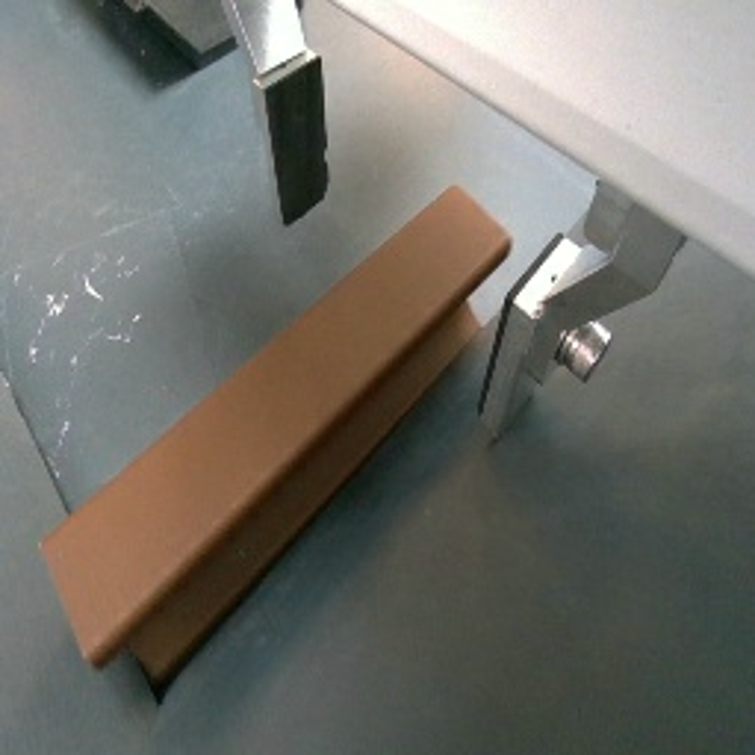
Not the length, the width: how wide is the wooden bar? Around 0.045 m across.
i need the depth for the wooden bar About 0.118 m from the camera.
